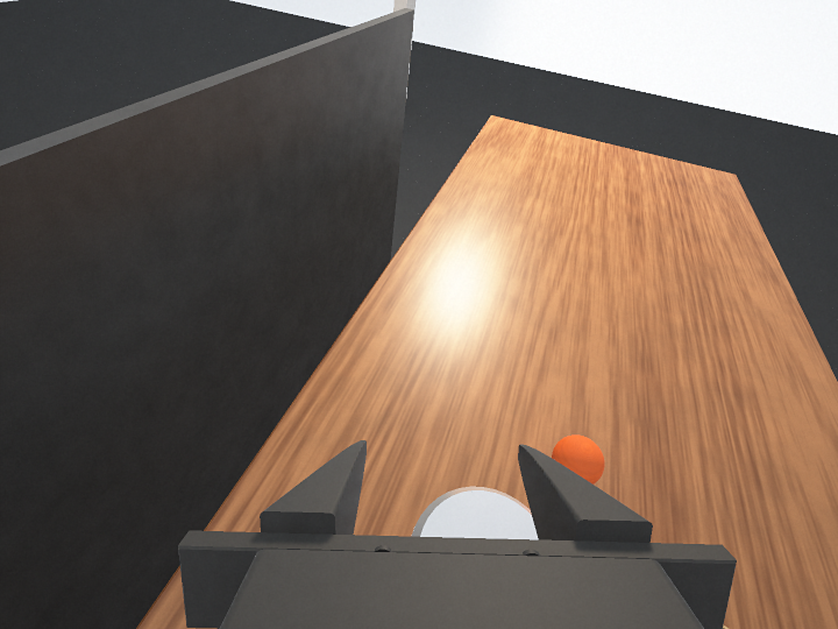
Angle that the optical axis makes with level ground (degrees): 43
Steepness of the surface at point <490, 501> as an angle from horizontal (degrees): 0
